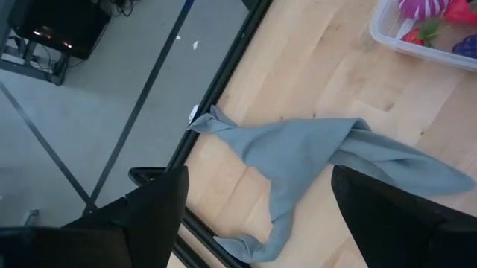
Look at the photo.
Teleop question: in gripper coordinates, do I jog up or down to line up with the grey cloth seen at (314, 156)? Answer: Down
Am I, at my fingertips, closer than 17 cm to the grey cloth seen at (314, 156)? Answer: No
